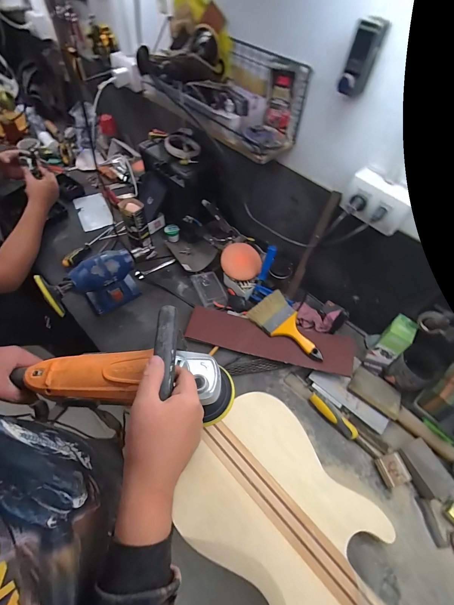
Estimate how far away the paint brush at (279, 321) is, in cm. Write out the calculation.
Edge pixels: (268, 295), (321, 361)
Real span across the line of sight: about 22.6 cm
Span in pixels = sqrt((321 - 268)^2 + (361 - 295)^2) = 85 px
Focal length: about 270 px
Distance = focal length * real span / span in pixels = 270 * 22.6 / 85 = 71.8 cm
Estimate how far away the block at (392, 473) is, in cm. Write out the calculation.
Edge pixels: (384, 454), (400, 485)
Real span across the line of sight: about 7.7 cm
Span in pixels = sqrt((400 - 384)^2 + (485 - 454)^2) = 35 px
Distance = focal length * real span / span in pixels = 270 * 7.7 / 35 = 59.4 cm
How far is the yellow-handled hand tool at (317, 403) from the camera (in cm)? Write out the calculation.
Edge pixels: (288, 375), (357, 438)
Real span across the line of sight: about 22.6 cm
Span in pixels = sqrt((357 - 288)^2 + (438 - 375)^2) = 93 px
Distance = focal length * real span / span in pixels = 270 * 22.6 / 93 = 65.6 cm
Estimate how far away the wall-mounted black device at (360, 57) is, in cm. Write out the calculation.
Edge pixels: (377, 17), (345, 96)
Real span across the line of sight: about 14.0 cm
Span in pixels = sqrt((377 - 345)^2 + (96 - 17)^2) = 85 px
Distance = focal length * real span / span in pixels = 270 * 14.0 / 85 = 44.5 cm
